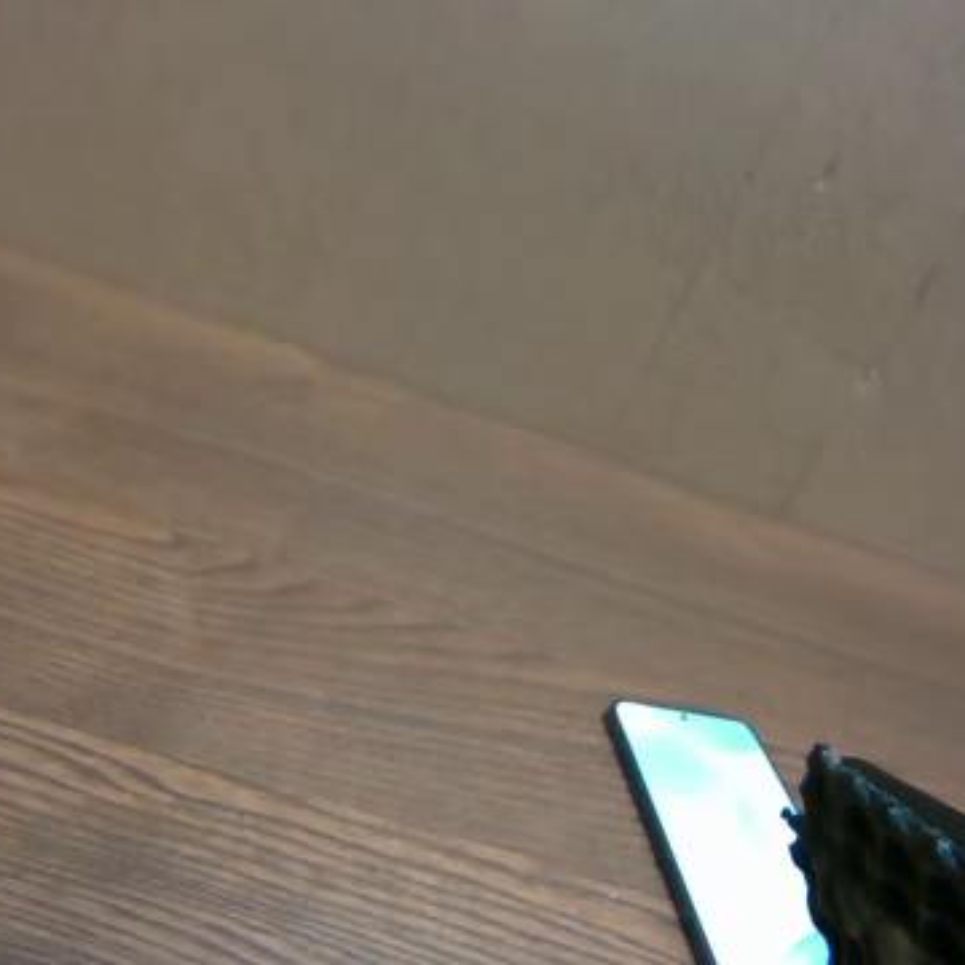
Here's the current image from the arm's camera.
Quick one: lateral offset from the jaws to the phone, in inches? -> right by 5.1
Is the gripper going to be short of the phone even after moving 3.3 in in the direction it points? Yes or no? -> Yes
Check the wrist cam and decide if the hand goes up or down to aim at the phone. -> down
